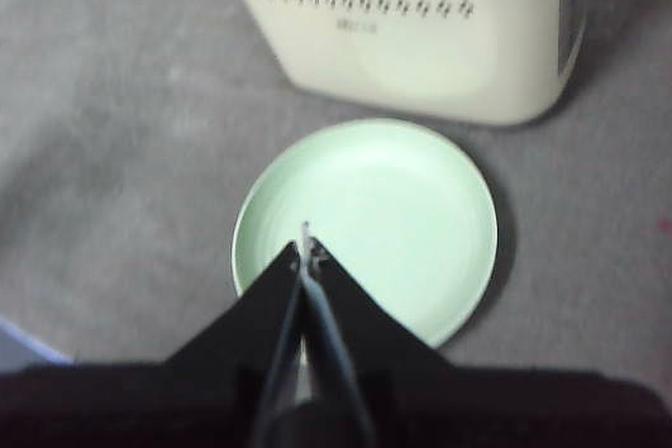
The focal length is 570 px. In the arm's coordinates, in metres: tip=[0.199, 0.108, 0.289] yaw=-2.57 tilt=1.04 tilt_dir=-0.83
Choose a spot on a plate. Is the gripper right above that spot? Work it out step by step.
Plate: at (377, 211)
Where the gripper would land: below the image
Error right in the image: about -0.019 m
Error up in the image: about 0.169 m
Image right, in the arm's axes = (cos(yaw), sin(yaw)) = (cos(-2.57), sin(-2.57)) = (-0.841, -0.541)
Image up, in the arm's axes = (-sin(yaw), cos(yaw)) = (0.541, -0.841)
Move = error right * image right + error up * image up = -0.019 * (-0.841, -0.541) + 0.169 * (0.541, -0.841) = (0.107, -0.132) m
Goal = tip + move = (0.199, 0.108) + (0.107, -0.132) = (0.306, -0.024) m
Distance to move = sqrt(0.107^2 + (-0.132)^2) = 0.170 m
Lined up (within 0.02 m)? 0.170 >= 0.02, so no
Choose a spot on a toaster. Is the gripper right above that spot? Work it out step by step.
Toaster: at (422, 34)
Where the gripper would land: below the image
Error right in the image: about 0.037 m
Error up in the image: about 0.225 m
Image right, in the arm's axes = (cos(yaw), sin(yaw)) = (cos(-2.57), sin(-2.57)) = (-0.841, -0.541)
Image up, in the arm's axes = (-sin(yaw), cos(yaw)) = (0.541, -0.841)
Move = error right * image right + error up * image up = 0.037 * (-0.841, -0.541) + 0.225 * (0.541, -0.841) = (0.091, -0.209) m
Goal = tip + move = (0.199, 0.108) + (0.091, -0.209) = (0.290, -0.101) m
Distance to move = sqrt(0.091^2 + (-0.209)^2) = 0.228 m
Lined up (within 0.02 m)? 0.228 >= 0.02, so no
